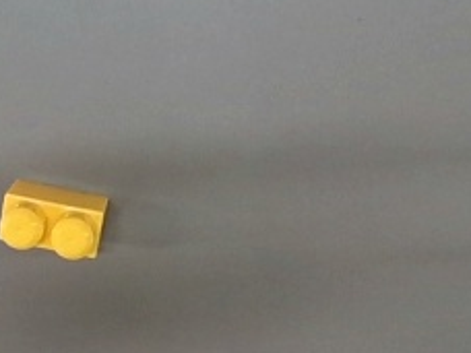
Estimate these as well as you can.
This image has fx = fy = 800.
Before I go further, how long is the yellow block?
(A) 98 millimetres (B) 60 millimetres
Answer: B
